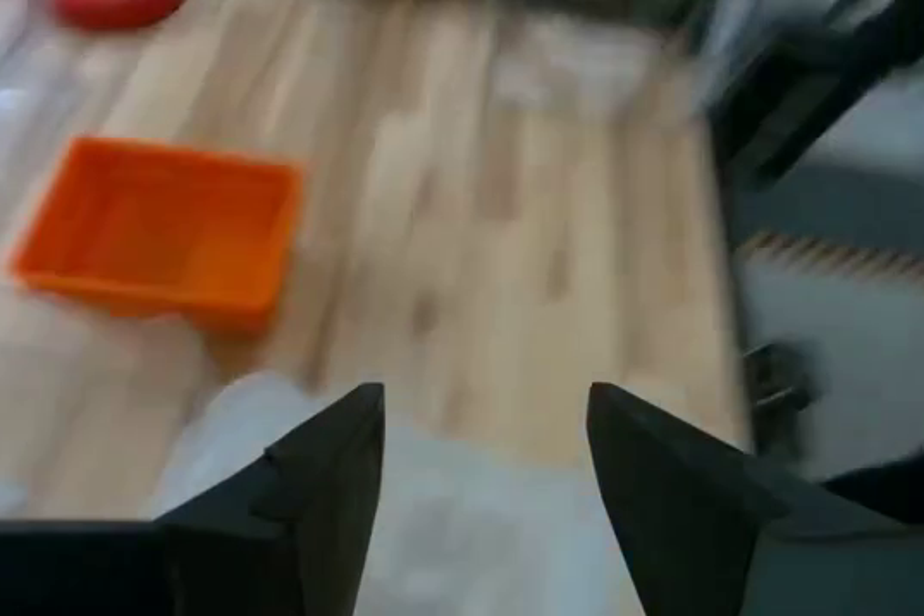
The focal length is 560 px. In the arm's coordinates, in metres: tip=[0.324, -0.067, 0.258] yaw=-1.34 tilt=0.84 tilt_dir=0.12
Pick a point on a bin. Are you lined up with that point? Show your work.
Bin: pixel (441, 515)
Where the gripper would land if lowered vertically: (406, 548)
Offset right in the picture ≈ 0.022 m
Offset up in the picture ≈ 0.021 m
Picture right, in the arm's axes = (cos(yaw), sin(yaw)) = (cos(-1.34), sin(-1.34)) = (0.229, -0.973)
Picture up, in the arm's axes = (-sin(yaw), cos(yaw)) = (0.973, 0.229)
Move = offset right * picture right + offset up * picture up = 0.022 * (0.229, -0.973) + 0.021 * (0.973, 0.229) = (0.025, -0.017) m
Target = tip + move = (0.324, -0.067) + (0.025, -0.017) = (0.349, -0.084) m
Distance to move = sqrt(0.025^2 + (-0.017)^2) = 0.030 m
Lined up (within 0.02 m)? 0.030 >= 0.02, so no
